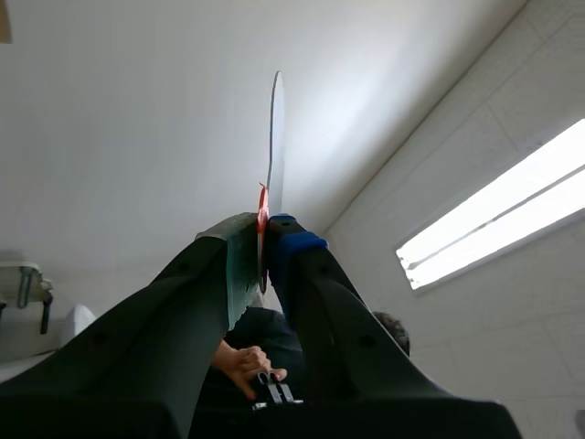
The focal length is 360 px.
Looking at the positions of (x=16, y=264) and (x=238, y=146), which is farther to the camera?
(x=16, y=264)

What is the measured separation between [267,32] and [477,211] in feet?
3.414

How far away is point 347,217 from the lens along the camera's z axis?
239.9 cm

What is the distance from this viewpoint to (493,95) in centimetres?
129.6

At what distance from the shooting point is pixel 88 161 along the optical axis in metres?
1.327

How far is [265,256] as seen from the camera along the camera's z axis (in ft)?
0.406

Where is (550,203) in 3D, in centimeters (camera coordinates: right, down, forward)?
(83.3, -4.6, 116.6)

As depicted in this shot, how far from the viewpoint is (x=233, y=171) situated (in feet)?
5.465

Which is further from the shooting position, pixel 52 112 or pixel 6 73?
pixel 52 112

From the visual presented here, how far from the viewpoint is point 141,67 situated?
1.039 m

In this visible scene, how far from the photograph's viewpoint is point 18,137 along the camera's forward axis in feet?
3.733

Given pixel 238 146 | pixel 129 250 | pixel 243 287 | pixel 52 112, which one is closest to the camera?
pixel 243 287

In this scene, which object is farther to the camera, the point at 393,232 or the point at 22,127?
the point at 393,232

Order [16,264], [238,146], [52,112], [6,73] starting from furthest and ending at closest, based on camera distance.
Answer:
[16,264] → [238,146] → [52,112] → [6,73]

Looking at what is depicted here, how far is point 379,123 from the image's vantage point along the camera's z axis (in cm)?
160.9

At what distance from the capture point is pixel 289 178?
1.867m

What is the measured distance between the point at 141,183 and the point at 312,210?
1.086m

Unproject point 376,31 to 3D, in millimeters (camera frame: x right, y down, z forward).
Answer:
(253, -605, 1154)

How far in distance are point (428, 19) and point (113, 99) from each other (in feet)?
3.429

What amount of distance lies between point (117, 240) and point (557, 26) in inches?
82.41

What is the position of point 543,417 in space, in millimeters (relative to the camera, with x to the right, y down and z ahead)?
(929, 759, 1337)

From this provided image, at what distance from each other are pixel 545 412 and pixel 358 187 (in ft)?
4.451

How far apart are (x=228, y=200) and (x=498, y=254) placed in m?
1.278
